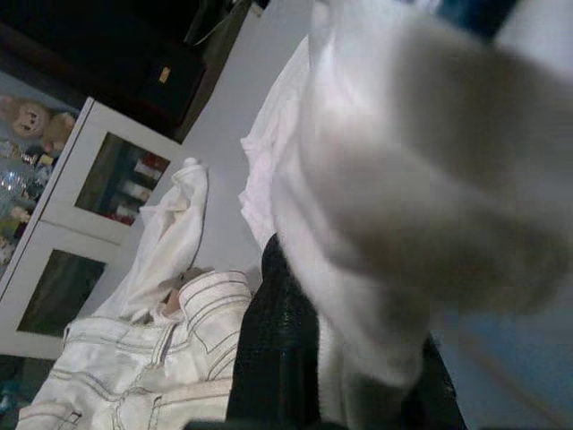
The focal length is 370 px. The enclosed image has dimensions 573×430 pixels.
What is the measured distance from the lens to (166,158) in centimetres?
119.9

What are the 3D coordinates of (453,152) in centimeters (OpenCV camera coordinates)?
(3.5, -1.3, 7.7)

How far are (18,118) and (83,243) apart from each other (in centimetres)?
54.3

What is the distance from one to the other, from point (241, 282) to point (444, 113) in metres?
0.274

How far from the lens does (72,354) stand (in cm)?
42.5

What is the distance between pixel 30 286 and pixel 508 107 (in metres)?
1.244

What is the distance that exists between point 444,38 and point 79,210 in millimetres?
1192

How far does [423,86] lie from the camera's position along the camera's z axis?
0.241 ft

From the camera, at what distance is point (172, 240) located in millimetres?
513

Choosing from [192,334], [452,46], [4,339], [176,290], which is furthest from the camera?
[4,339]

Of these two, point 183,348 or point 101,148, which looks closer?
point 183,348

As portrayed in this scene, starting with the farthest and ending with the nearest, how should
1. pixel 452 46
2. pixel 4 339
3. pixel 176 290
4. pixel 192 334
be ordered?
1. pixel 4 339
2. pixel 176 290
3. pixel 192 334
4. pixel 452 46

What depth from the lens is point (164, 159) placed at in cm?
121.6

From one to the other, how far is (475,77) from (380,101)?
0.020 m

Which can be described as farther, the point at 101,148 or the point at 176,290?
the point at 101,148

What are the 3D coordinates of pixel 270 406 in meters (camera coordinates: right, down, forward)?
(-0.003, 0.032, 0.061)

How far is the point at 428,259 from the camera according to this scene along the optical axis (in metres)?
0.078

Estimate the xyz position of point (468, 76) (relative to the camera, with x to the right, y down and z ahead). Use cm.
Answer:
(3.7, -2.8, 7.3)

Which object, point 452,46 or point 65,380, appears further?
point 65,380

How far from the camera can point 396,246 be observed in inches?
2.90

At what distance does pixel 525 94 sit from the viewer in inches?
3.05

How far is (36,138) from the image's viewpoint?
1270 mm

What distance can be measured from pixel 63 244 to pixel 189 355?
910 millimetres
